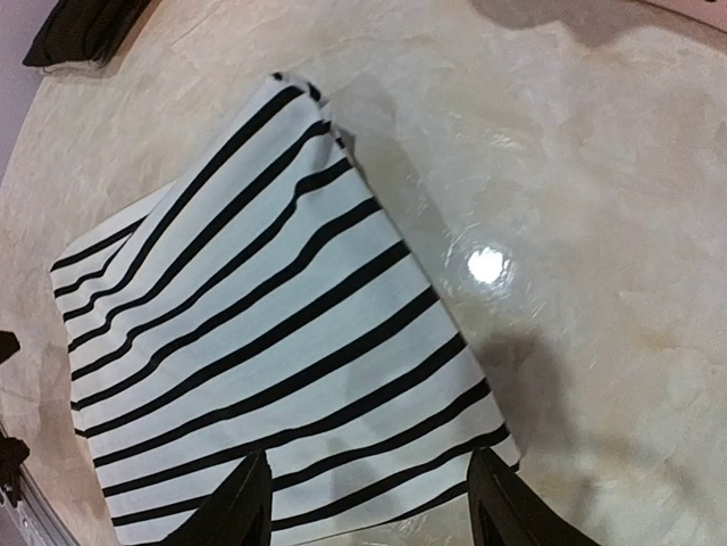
For my depth test, please say which of point (362, 30) and point (365, 239) is the farther object.
=> Point (362, 30).
For my depth test, please say which of point (76, 438) and point (586, 208) is the farther object.
=> Point (76, 438).
For my depth test, please say which of point (390, 88) and point (624, 391) is the farther object.
=> Point (390, 88).
Range to point (223, 337)?
=> ~166 millimeters.
